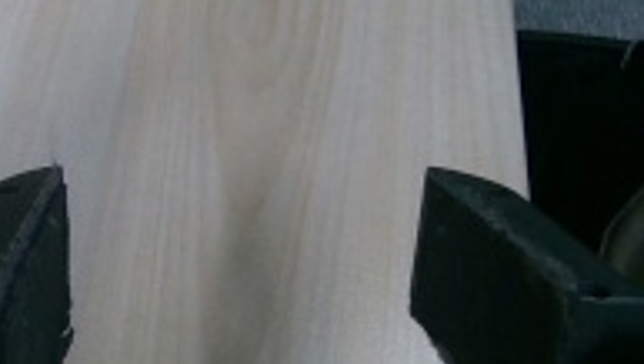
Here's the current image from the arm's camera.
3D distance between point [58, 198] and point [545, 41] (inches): 15.5
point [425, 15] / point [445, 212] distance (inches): 5.0
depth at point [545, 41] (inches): 17.5
